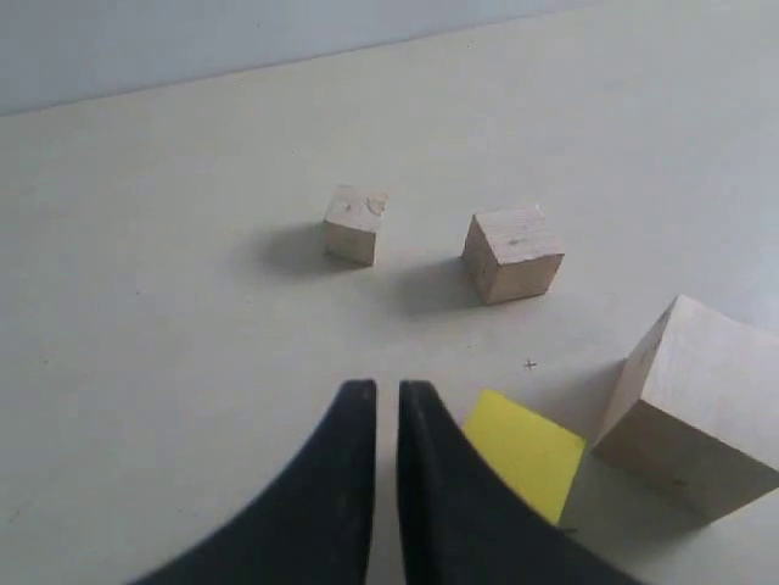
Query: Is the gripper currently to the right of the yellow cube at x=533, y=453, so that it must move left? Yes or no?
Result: no
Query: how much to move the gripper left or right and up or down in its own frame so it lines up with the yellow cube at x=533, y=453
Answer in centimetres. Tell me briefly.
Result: Shift 7.3 centimeters right and 12.5 centimeters down.
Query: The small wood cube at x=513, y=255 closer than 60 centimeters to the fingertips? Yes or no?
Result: yes
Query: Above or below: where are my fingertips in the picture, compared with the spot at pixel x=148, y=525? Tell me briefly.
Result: In the picture, the fingertips are above the spot at pixel x=148, y=525.
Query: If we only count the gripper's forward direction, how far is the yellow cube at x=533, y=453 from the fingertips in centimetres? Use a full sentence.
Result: The along-axis distance from the fingertips to the yellow cube at x=533, y=453 works out to 15.2 centimeters.
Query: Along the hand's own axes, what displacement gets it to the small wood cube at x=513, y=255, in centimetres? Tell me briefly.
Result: You'd move 8.3 centimeters right, 6.3 centimeters down and 28.1 centimeters forward.
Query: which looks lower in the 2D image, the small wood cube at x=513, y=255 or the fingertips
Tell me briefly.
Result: The fingertips are lower in the 2D image.
